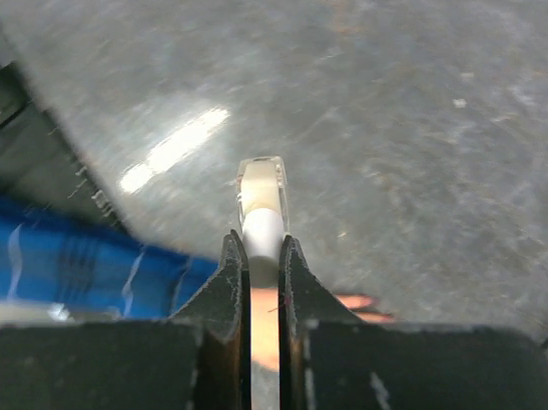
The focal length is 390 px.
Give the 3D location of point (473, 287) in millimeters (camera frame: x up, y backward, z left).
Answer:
(-81, -387, -197)

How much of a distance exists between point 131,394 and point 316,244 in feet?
1.23

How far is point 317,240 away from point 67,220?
268 mm

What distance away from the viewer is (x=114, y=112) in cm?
41.7

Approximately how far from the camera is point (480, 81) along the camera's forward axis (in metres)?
0.36

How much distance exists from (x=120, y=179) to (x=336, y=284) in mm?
255

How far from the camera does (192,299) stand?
0.09m

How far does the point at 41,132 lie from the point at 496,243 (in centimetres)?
49.1

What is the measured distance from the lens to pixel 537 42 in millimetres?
355

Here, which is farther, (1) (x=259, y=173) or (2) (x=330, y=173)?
(2) (x=330, y=173)

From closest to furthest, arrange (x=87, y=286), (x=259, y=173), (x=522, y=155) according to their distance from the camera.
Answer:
(x=259, y=173), (x=522, y=155), (x=87, y=286)

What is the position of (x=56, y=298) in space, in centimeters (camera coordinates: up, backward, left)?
(-9.6, -40.1, 22.3)

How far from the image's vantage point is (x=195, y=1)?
392 millimetres

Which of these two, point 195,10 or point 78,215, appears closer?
point 195,10

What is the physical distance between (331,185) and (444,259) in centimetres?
13.3

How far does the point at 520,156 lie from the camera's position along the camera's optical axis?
368 millimetres

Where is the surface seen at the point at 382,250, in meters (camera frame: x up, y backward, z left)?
(-0.046, -0.394, -0.109)

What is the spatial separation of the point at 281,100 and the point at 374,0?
0.428ft

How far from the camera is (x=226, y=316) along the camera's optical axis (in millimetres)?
80

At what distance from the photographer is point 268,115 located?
0.40 meters

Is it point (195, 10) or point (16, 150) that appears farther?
point (16, 150)

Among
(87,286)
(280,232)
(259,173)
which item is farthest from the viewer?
(87,286)

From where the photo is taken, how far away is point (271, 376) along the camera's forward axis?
423 millimetres
